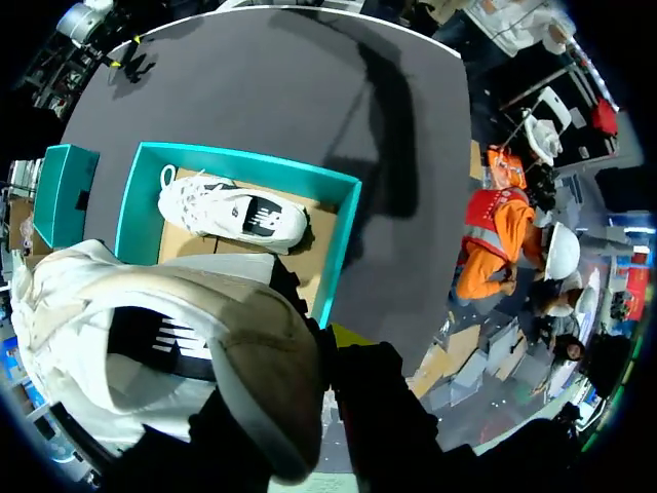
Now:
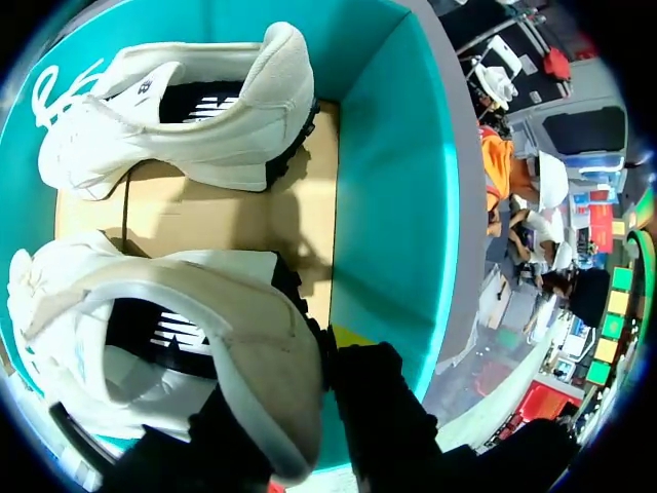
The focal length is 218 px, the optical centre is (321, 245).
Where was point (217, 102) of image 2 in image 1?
[267, 212]
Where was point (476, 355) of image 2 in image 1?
[476, 402]
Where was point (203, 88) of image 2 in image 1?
[262, 202]
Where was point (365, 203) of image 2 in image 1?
[326, 274]
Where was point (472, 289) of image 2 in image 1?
[422, 333]
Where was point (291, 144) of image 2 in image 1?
[297, 243]
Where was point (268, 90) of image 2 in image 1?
[281, 238]
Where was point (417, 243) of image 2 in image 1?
[324, 299]
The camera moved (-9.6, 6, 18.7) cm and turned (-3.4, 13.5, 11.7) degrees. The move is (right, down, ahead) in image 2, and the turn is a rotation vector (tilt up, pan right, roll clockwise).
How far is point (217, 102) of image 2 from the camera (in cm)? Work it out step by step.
Match in image 1: (267, 212)
Lens distortion: too large to triangulate
Estimated depth ≈ 12.2 cm
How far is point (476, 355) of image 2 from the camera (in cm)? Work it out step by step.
Match in image 1: (476, 402)
Lens distortion: too large to triangulate
Estimated depth ≈ 158.6 cm
